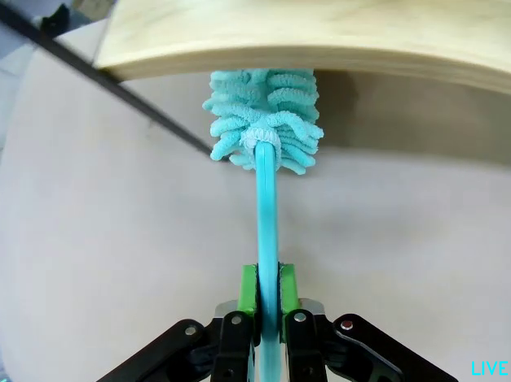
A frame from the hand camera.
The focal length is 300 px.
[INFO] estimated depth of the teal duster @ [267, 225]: 13.6cm
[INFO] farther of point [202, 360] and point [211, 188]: point [211, 188]
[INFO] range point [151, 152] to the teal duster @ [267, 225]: 18.0cm
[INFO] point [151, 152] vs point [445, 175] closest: point [445, 175]
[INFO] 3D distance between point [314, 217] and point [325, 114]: 8.7cm
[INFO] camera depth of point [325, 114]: 23.9cm
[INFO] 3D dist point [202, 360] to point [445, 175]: 22.1cm
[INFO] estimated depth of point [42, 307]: 28.7cm
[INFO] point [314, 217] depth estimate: 22.7cm
